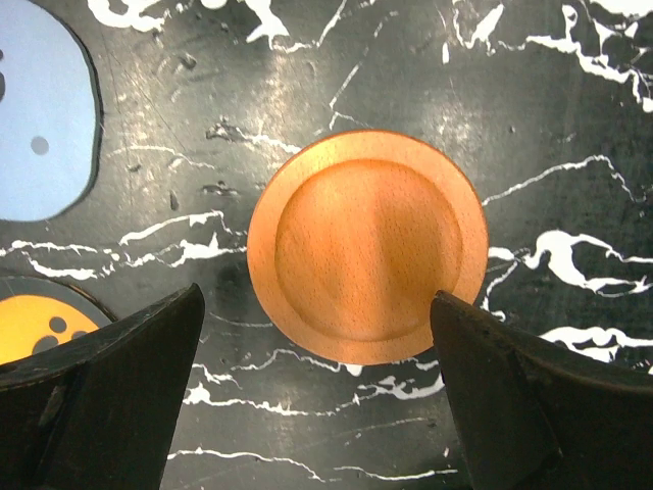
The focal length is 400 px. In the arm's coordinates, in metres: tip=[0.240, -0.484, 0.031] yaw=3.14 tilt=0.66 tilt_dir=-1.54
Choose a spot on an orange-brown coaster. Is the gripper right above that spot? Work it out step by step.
Orange-brown coaster: at (367, 245)
Spot straight below the gripper: (314, 298)
Error right in the picture: about 0.019 m
Error up in the picture: about 0.021 m
Picture right, in the arm's axes = (cos(yaw), sin(yaw)) = (cos(3.14), sin(3.14)) = (-1.000, 0.002)
Picture up, in the arm's axes = (-sin(yaw), cos(yaw)) = (-0.002, -1.000)
Move = error right * picture right + error up * picture up = 0.019 * (-1.000, 0.002) + 0.021 * (-0.002, -1.000) = (-0.019, -0.021) m
Target = tip + move = (0.240, -0.484) + (-0.019, -0.021) = (0.221, -0.505) m
Length of the move = sqrt((-0.019)^2 + (-0.021)^2) = 0.028 m
Lined up (within 0.02 m)? 0.028 >= 0.02, so no
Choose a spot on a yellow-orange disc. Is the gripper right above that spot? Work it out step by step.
Yellow-orange disc: at (31, 327)
Spot straight below the gripper: (314, 298)
Error right in the picture: about -0.122 m
Error up in the picture: about -0.018 m
Picture right, in the arm's axes = (cos(yaw), sin(yaw)) = (cos(3.14), sin(3.14)) = (-1.000, 0.002)
Picture up, in the arm's axes = (-sin(yaw), cos(yaw)) = (-0.002, -1.000)
Move = error right * picture right + error up * picture up = -0.122 * (-1.000, 0.002) + (-0.018) * (-0.002, -1.000) = (0.122, 0.018) m
Target = tip + move = (0.240, -0.484) + (0.122, 0.018) = (0.362, -0.466) m
Length of the move = sqrt(0.122^2 + 0.018^2) = 0.123 m
Lined up (within 0.02 m)? 0.123 >= 0.02, so no
